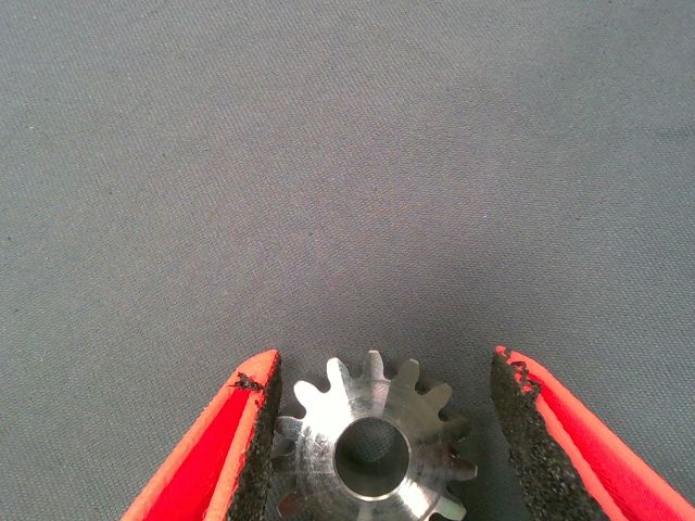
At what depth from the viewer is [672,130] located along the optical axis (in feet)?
0.42

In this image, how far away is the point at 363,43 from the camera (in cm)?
13.0

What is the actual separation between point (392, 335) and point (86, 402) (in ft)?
0.28

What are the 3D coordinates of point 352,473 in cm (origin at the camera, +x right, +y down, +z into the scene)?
(0.0, 4.5, 8.5)

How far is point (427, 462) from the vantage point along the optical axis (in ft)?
0.28

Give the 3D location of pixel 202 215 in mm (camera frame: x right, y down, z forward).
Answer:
(-43, -11, 119)

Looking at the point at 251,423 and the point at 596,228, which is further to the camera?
the point at 596,228

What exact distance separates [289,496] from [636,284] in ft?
0.36

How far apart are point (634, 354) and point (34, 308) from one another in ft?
0.55

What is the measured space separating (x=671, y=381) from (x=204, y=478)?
12.3cm

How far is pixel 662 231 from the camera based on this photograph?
0.404 feet

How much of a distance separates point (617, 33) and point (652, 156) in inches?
1.68

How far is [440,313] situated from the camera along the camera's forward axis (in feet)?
0.39

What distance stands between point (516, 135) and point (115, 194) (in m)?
0.12

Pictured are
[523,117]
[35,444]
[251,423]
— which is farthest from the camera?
[523,117]

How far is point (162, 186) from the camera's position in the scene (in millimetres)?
120

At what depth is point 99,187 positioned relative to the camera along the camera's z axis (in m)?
0.12

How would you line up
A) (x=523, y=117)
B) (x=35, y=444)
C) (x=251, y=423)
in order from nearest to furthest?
(x=251, y=423) < (x=35, y=444) < (x=523, y=117)

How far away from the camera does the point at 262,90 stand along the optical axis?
0.13m

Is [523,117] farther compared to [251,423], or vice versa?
[523,117]

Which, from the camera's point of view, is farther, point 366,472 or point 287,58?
point 287,58

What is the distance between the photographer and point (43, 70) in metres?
0.12

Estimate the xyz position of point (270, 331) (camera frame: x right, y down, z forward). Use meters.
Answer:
(-0.023, 0.021, 0.114)
